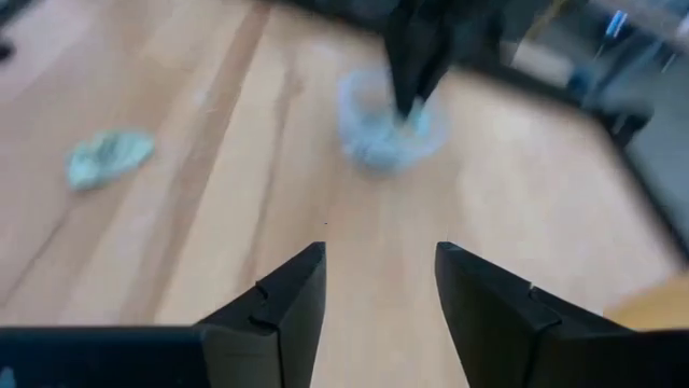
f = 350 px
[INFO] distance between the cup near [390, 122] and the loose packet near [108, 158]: 223 mm
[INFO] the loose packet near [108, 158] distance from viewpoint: 233 mm
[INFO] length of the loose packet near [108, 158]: 59 mm
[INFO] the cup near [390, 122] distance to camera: 319 mm
